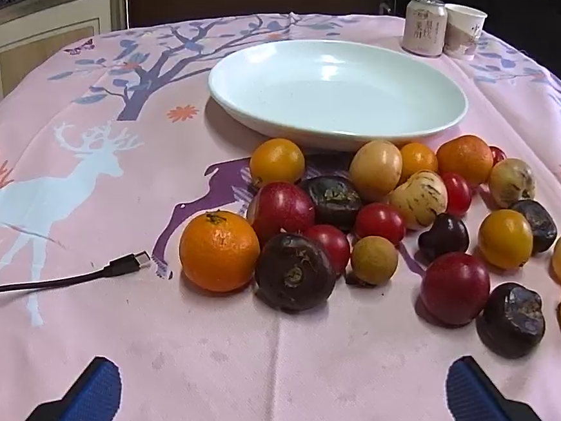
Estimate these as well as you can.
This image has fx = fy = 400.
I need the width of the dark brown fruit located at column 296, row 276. 4.1 cm
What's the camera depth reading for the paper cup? 49.2 cm
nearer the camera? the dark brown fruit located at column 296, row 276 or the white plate the dark brown fruit
